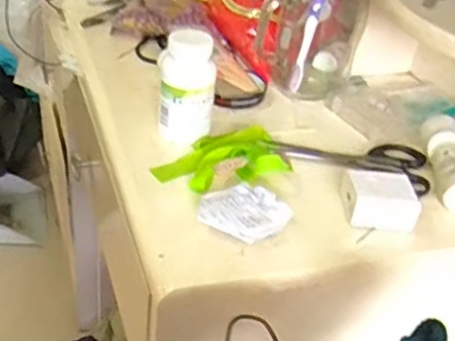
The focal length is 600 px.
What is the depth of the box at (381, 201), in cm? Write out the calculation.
Endpoints: (341, 201), (420, 201)
Real size: about 6.6 cm
Size in the image = 420 - 341 = 79 px
Depth = focal length * real size / size in the image = 600 * 6.6 / 79 = 50.1 cm
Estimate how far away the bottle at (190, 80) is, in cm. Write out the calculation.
Endpoints: (187, 28), (187, 146)
Real size: about 11.0 cm
Size in the image = 146 - 28 = 118 px
Depth = focal length * real size / size in the image = 600 * 11.0 / 118 = 55.9 cm
